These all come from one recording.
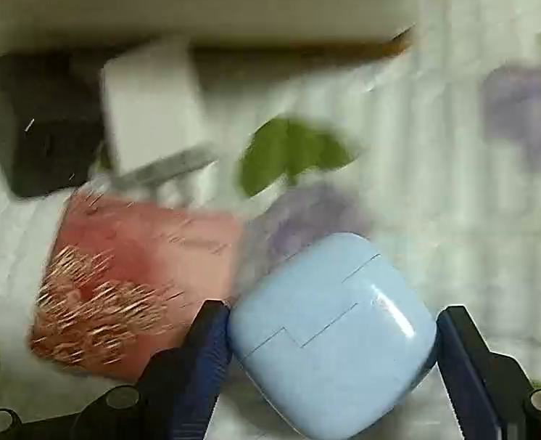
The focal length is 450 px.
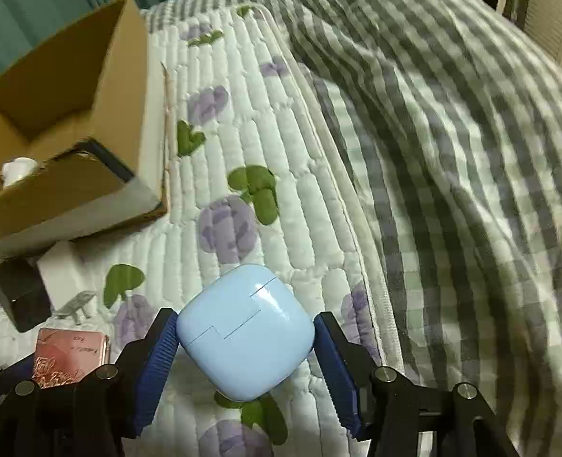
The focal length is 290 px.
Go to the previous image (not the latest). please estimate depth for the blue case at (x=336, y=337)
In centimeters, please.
10cm
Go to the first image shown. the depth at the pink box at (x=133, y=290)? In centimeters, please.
15cm
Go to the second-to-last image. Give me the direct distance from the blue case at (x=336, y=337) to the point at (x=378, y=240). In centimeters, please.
5cm
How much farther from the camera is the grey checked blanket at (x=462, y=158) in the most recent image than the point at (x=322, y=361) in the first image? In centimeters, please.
3cm
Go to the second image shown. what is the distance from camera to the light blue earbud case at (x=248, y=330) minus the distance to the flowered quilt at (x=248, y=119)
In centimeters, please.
-12cm
